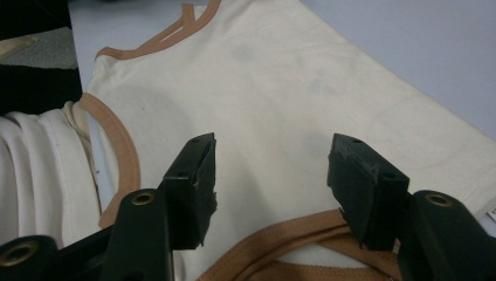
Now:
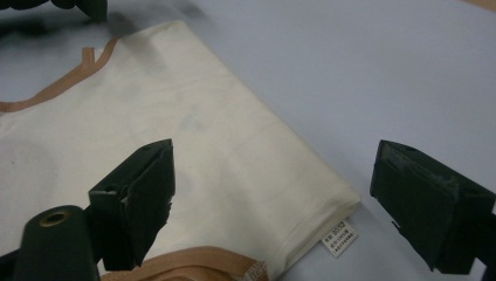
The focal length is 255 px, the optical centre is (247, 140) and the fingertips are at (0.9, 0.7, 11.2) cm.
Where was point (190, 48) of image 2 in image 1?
[298, 14]
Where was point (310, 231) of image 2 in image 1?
[486, 200]
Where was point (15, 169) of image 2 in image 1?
[147, 115]
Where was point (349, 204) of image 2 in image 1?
out of view
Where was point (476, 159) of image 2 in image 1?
out of view
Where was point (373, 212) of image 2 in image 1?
out of view
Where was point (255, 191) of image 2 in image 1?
[412, 158]
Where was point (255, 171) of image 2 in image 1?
[405, 139]
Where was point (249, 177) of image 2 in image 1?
[402, 144]
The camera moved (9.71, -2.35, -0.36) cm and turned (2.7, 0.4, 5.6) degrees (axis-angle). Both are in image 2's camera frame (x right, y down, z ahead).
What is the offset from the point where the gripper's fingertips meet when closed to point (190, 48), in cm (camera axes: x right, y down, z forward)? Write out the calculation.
Match in image 1: (298, 14)
Lens distortion: small
Corrected for the turn = (298, 14) rotated by (-2.7, -0.4, -5.6) degrees = (283, 25)
Shift in x = 283 - 190 = 93 px
Pixels from centre = 283 - 247 = 36 px
Depth = (focal length × move right - pixels from centre × move ahead) / shift = (255 × 9.71 - 36 × (-0.36)) / 93 = (2476.05 - (-12.96)) / 93 = 2489.01 / 93 = 26.8 cm
Right of the camera = (x - centre x) × depth / focal length = (190 - 247) × 26.8 / 255 = -6.0 cm
Down from the camera = (y - centre y) × depth / focal length = (48 - 140) × 26.8 / 255 = -9.7 cm
Offset = (right, down, depth) - fingertips = (-6.0, -9.7, 26.8) - (0.9, 0.7, 11.2) = (-6.9, -10.4, 15.6) cm
Would the fingertips close on that exact spot? no
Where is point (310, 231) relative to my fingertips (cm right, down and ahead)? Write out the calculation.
Match in image 1: (486, 200)
Lens distortion: small
Corrected for the turn = (486, 200) rotated by (-2.7, -0.4, -5.6) degrees = (490, 189)
Shift in x = 490 - 310 = 180 px
Pixels from centre = 490 - 247 = 243 px
Depth = (focal length × move right - pixels from centre × move ahead) / shift = (255 × 9.71 - 243 × (-0.36)) / 180 = (2476.05 - (-87.48)) / 180 = 2563.53 / 180 = 14.2 cm
Right of the camera = (x - centre x) × depth / focal length = (310 - 247) × 14.2 / 255 = 3.5 cm
Down from the camera = (y - centre y) × depth / focal length = (231 - 140) × 14.2 / 255 = 5.1 cm
Offset = (right, down, depth) - fingertips = (3.5, 5.1, 14.2) - (0.9, 0.7, 11.2) = (2.6, 4.4, 3.0) cm
Would the fingertips close on that exact spot? no
